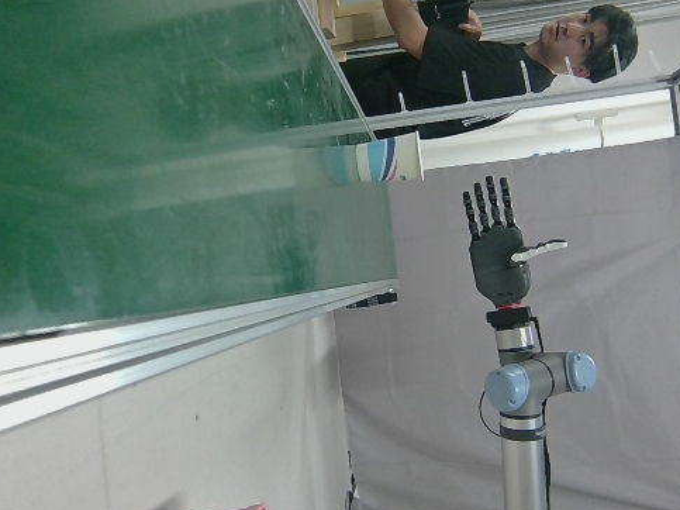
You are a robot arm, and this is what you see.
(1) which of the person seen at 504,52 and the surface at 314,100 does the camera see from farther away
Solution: the person seen at 504,52
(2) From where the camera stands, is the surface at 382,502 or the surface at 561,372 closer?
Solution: the surface at 561,372
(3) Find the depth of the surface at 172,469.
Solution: 0.68 m
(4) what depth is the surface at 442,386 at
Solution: 1.63 m
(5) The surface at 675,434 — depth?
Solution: 1.54 m
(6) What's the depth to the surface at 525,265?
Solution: 1.28 m
